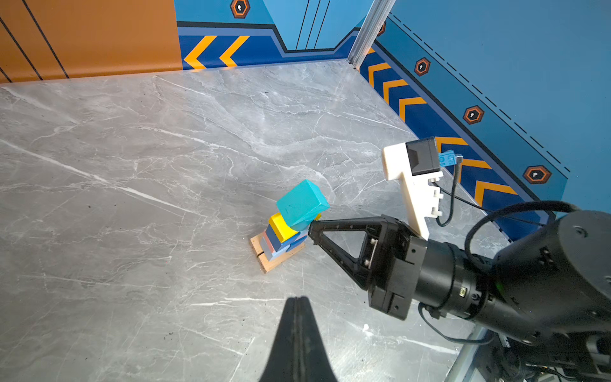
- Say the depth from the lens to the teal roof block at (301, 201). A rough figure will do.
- Approx. 22 centimetres.
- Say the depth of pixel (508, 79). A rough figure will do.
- Approx. 51 centimetres.
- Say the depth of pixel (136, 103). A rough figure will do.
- Approx. 40 centimetres.
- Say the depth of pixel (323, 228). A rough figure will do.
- Approx. 23 centimetres.
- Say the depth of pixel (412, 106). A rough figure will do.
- Approx. 70 centimetres.
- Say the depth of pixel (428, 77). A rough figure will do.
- Approx. 64 centimetres.
